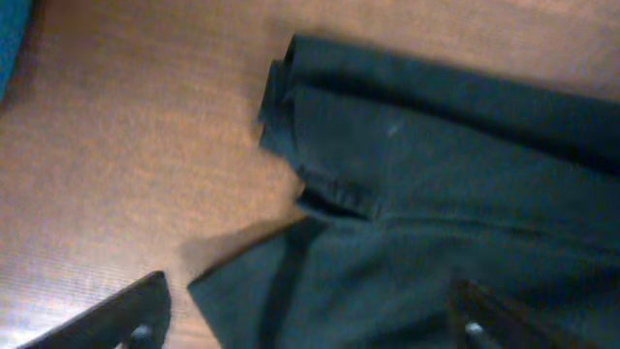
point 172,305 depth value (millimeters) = 194
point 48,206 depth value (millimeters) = 189
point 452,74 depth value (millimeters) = 200
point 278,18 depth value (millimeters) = 194
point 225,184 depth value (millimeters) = 194
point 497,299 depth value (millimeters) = 72
